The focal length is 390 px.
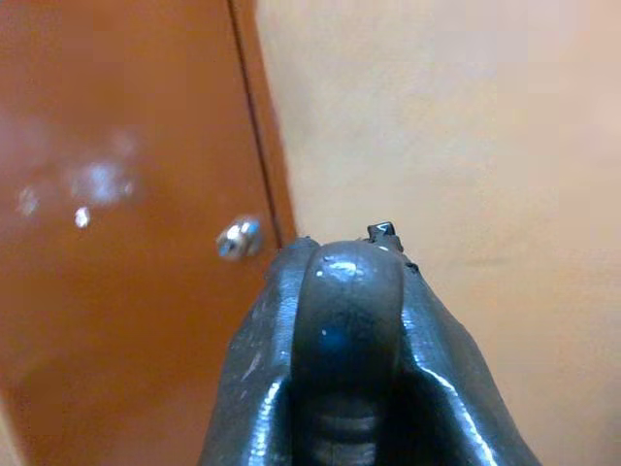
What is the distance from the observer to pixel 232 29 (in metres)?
0.537

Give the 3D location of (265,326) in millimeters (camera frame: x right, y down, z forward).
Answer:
(-7, 16, 63)

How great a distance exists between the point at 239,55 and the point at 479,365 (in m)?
0.573

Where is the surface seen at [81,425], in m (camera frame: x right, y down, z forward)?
(-0.520, 0.456, 0.885)

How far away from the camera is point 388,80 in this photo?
49.3 centimetres

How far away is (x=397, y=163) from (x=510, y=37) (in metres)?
0.182

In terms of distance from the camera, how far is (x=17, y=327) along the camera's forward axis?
874 millimetres

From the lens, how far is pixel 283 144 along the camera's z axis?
0.588 m

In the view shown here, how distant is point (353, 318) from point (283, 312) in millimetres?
12

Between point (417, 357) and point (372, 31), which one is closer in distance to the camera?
point (417, 357)

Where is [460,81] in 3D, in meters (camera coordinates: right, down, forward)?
(0.174, -0.168, 0.455)

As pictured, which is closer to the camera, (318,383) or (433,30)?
(318,383)

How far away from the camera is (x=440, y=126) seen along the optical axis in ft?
1.557

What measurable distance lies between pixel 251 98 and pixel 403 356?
0.553 m

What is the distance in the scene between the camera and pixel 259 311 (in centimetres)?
6.7

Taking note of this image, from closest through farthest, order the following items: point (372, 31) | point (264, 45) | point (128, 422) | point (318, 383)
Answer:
point (318, 383), point (372, 31), point (264, 45), point (128, 422)

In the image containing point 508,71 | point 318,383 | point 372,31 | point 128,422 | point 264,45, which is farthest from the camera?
point 128,422

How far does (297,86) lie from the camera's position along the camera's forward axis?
554mm

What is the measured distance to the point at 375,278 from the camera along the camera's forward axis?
2.42 inches

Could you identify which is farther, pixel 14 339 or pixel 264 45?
pixel 14 339

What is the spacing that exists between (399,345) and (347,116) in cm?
49.6

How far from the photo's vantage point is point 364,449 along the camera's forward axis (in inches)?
2.38

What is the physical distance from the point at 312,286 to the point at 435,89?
18.35 inches
